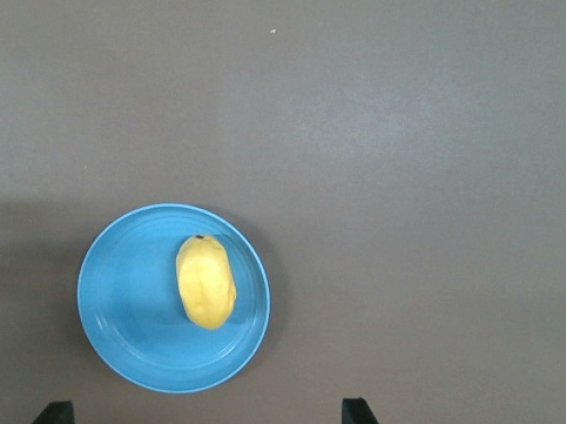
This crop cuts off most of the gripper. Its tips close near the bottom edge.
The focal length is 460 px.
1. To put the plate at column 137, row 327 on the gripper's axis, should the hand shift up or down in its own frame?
It's down in the gripper's frame.
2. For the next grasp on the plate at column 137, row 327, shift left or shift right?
Confirmed: left.
